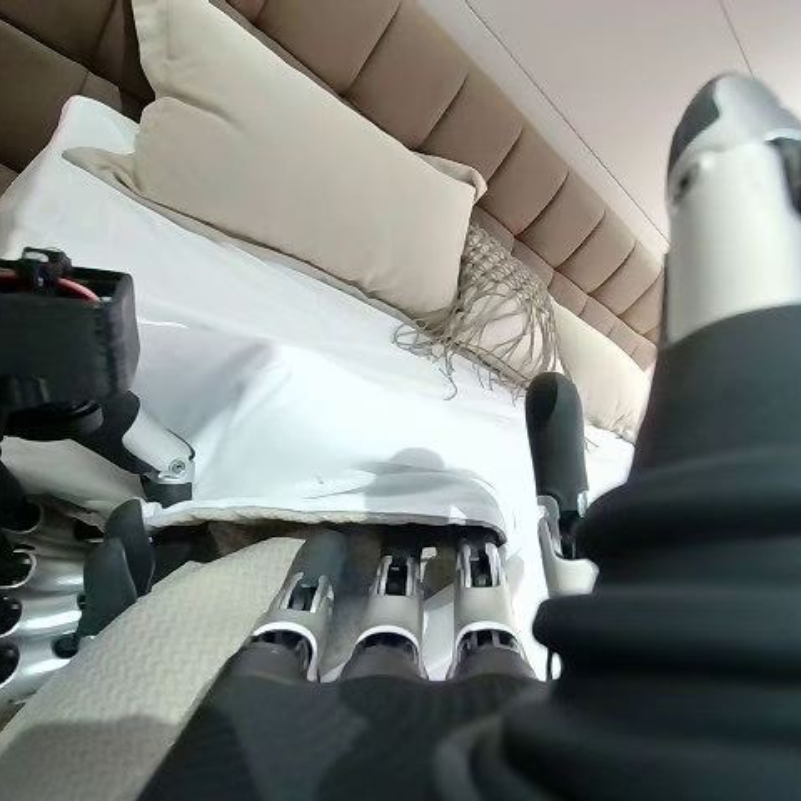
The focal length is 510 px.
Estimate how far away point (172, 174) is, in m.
0.67
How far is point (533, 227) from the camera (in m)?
1.32
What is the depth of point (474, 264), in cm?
105.8
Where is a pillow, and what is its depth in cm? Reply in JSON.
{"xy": [247, 149], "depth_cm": 71.2}
